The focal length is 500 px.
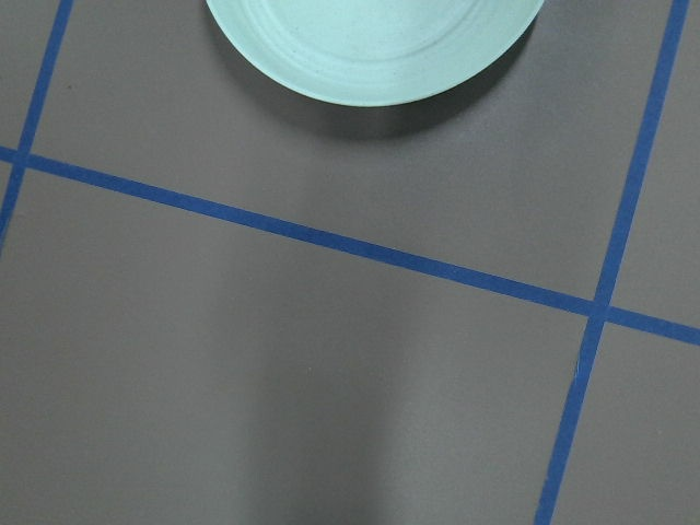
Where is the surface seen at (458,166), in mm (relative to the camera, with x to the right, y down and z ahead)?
(71, -61, 328)

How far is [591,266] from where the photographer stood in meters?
0.32

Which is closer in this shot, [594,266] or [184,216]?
[594,266]

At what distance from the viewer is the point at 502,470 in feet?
1.05

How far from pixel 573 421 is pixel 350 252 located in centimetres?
17.8

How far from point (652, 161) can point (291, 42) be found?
24.3 cm

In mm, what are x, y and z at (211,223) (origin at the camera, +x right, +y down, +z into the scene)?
(-94, -25, 344)

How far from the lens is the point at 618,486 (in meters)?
0.31

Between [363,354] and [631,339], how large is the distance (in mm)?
168

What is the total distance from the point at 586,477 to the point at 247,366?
0.23m

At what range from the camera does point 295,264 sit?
338 millimetres

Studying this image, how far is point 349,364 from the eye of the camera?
13.10 inches

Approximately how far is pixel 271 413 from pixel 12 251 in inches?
8.59

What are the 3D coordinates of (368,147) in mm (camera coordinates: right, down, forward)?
(12, -75, 334)

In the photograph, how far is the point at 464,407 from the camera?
0.33 m

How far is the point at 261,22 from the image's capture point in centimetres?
33.3

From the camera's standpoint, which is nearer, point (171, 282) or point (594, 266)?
point (594, 266)

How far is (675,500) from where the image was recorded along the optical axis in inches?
12.22

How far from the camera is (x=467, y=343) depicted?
1.068ft

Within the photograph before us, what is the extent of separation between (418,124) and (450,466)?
223 mm

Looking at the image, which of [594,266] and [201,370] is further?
[201,370]
